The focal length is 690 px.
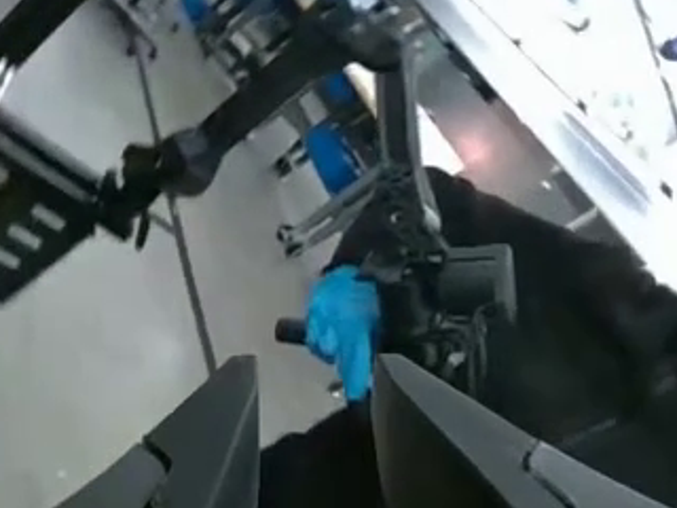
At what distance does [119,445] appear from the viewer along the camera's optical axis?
6.744ft

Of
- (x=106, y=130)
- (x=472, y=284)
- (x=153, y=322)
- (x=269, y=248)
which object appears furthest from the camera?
(x=269, y=248)

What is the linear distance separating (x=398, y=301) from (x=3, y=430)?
4.791ft

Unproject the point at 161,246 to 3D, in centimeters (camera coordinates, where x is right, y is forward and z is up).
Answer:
(-84.2, 317.4, 3.5)

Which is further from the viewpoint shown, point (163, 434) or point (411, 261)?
point (411, 261)

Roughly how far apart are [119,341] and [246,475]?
2468mm

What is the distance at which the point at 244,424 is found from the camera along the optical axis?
8.0cm

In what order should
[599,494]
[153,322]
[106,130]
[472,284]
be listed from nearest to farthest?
[599,494]
[472,284]
[153,322]
[106,130]

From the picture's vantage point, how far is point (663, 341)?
67.4cm

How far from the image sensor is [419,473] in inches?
3.33

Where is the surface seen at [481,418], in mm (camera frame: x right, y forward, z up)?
(16, 84, -19)

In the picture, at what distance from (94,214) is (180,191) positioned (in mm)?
116

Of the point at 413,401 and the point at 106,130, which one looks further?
the point at 106,130

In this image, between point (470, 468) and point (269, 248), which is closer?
point (470, 468)

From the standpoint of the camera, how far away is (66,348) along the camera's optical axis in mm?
2111

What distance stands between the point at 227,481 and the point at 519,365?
0.628m

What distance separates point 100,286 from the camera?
2.504m

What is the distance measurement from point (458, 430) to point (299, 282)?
4536mm

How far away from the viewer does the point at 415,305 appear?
63.2 centimetres

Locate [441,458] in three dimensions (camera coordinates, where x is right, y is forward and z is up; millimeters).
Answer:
(11, 77, -23)

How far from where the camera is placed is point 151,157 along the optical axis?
84.4cm

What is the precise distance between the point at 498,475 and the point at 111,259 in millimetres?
2784

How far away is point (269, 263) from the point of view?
169.46 inches
